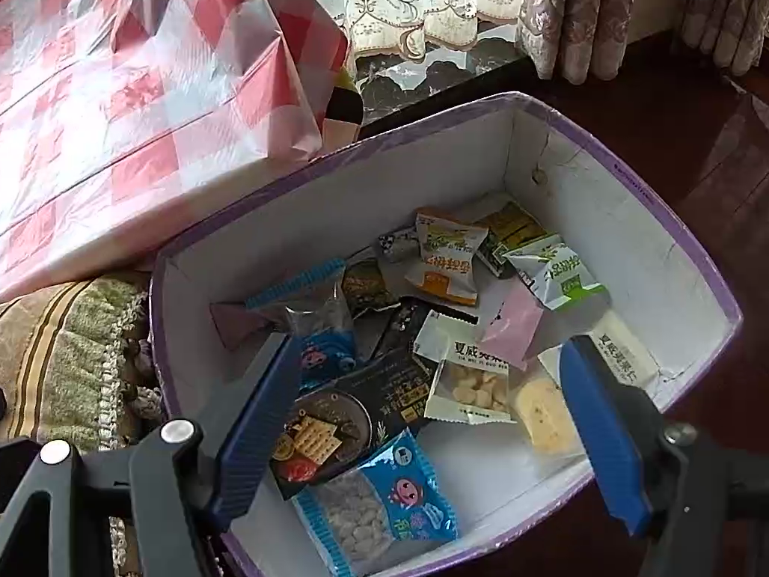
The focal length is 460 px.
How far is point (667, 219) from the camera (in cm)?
27.2
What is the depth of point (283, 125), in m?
0.289
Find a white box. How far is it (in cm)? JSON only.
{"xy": [505, 141], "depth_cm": 38.4}
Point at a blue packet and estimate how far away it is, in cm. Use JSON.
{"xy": [310, 304], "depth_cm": 31.5}
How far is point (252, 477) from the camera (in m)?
0.075
